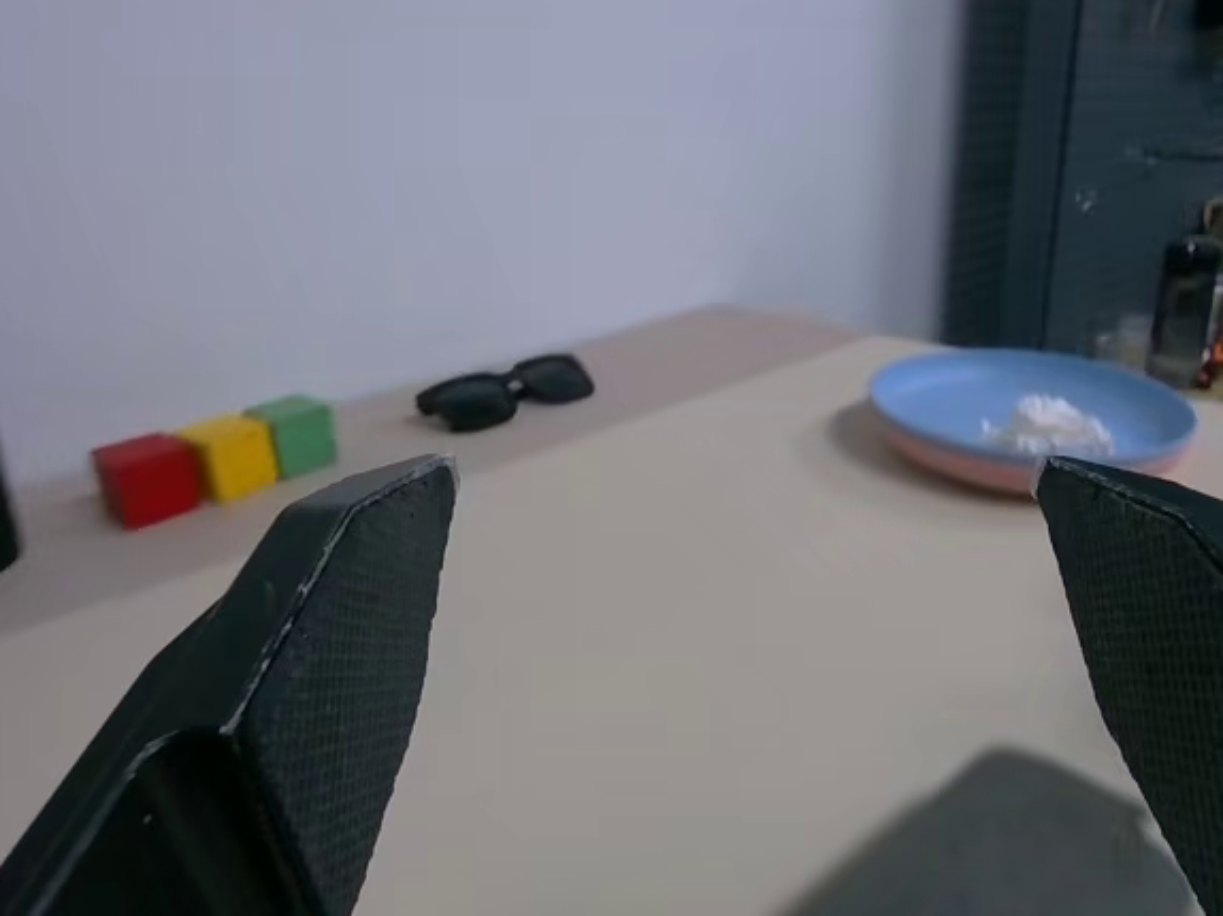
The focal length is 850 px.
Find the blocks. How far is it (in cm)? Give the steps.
Location: (216, 456)
Endpoints: (218, 419), (248, 494)
Size in the image = √((248 - 218)² + (494 - 419)²) = 81 px
Real size ≈ 5.0 cm
Distance from the camera = focal length × real size / size in the image = 850 × 5.0 / 81 = 52.5 cm
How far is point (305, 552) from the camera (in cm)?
7.1
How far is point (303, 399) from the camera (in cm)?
54.9
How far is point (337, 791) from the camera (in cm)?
6.8
